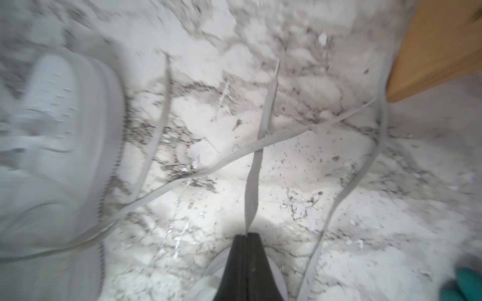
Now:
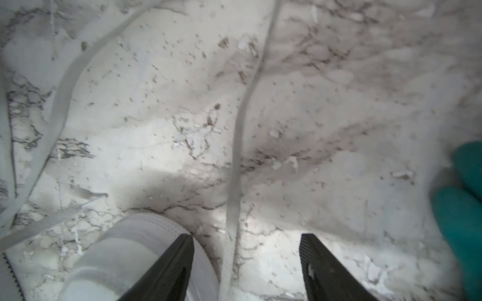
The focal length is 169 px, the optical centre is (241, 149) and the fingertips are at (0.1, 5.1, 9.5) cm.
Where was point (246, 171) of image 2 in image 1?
[327, 239]
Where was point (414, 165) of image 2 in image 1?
[432, 269]
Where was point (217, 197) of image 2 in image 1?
[301, 250]
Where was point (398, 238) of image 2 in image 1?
out of view
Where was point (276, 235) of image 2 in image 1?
[336, 288]
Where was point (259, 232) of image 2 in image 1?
[324, 282]
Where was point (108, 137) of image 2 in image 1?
[233, 184]
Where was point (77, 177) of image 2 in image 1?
[197, 202]
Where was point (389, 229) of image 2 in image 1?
out of view
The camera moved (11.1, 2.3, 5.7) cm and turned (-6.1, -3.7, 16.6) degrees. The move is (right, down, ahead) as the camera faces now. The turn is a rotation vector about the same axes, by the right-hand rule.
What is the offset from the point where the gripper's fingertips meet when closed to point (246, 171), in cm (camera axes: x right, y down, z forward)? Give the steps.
Match in image 1: (327, 239)
Lens distortion: small
With the camera's turn undone = (327, 239) rotated by (6.1, 3.7, -16.6) degrees = (357, 191)
Disparity in x = 357 - 246 = 111 px
Pixels from centre = 357 - 241 = 116 px
Depth = (focal length × move right - pixels from centre × move ahead) / disparity = (169 × 11.1 - 116 × 5.7) / 111 = (1875.9 - 661.2) / 111 = 1214.7 / 111 = 10.9 cm
Right of the camera = (x - centre x) × depth / focal length = (246 - 241) × 10.9 / 169 = 0.3 cm
Down from the camera = (y - centre y) × depth / focal length = (171 - 149) × 10.9 / 169 = 1.4 cm
Offset = (right, down, depth) - fingertips = (0.3, 1.4, 10.9) - (0.1, 5.1, 9.5) = (0.2, -3.7, 1.4) cm
Between the fingers? no
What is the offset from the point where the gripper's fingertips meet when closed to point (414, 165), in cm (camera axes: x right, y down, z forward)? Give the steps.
Match in image 1: (432, 269)
Lens distortion: small
With the camera's turn undone = (432, 269) rotated by (6.1, 3.7, -16.6) degrees = (473, 192)
Disparity in x = 473 - 414 = 59 px
Pixels from centre = 473 - 241 = 232 px
Depth = (focal length × move right - pixels from centre × move ahead) / disparity = (169 × 11.1 - 232 × 5.7) / 59 = (1875.9 - 1322.4) / 59 = 553.5 / 59 = 9.4 cm
Right of the camera = (x - centre x) × depth / focal length = (414 - 241) × 9.4 / 169 = 9.6 cm
Down from the camera = (y - centre y) × depth / focal length = (165 - 149) × 9.4 / 169 = 0.9 cm
Offset = (right, down, depth) - fingertips = (9.6, 0.9, 9.4) - (0.1, 5.1, 9.5) = (9.5, -4.2, -0.1) cm
Between the fingers? no
